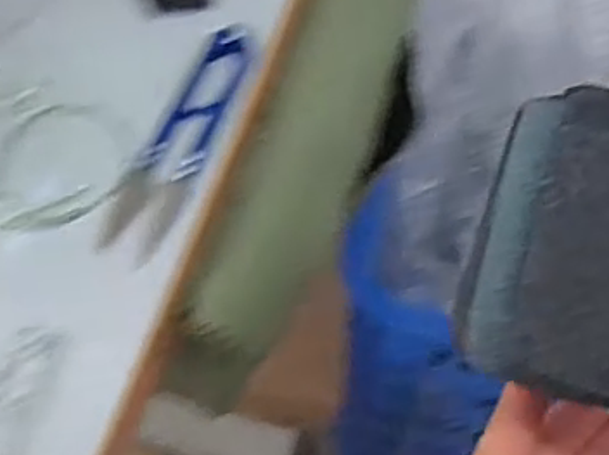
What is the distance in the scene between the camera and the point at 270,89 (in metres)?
0.451

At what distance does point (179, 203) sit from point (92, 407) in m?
0.092

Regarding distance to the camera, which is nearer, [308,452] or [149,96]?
[149,96]

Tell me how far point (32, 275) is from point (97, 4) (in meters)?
0.138

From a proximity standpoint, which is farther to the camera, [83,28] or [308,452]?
[308,452]

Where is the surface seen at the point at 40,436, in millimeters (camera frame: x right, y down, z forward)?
(-94, 75, 361)

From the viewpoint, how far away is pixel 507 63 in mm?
585

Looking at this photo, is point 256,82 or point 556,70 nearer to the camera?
point 256,82

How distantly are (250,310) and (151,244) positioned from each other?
0.052 m

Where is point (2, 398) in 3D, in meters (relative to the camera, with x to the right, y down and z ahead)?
(-0.111, 0.063, 0.370)

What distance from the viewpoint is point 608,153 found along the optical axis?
21.5 cm

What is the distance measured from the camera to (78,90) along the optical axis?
17.25 inches

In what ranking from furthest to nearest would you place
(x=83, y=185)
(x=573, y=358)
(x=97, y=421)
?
1. (x=83, y=185)
2. (x=97, y=421)
3. (x=573, y=358)

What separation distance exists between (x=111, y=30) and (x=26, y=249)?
0.374ft

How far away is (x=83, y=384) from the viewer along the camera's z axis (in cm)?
37.0

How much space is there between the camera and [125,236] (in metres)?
0.402

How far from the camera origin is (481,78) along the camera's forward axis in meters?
0.599

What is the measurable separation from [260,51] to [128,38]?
0.195 ft

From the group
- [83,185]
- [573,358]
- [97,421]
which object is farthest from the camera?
[83,185]

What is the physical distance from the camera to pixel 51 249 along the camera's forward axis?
0.399 meters

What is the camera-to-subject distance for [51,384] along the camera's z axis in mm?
371

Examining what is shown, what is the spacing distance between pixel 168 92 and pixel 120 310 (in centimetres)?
10.6

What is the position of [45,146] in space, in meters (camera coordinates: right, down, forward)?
(-0.109, -0.034, 0.424)
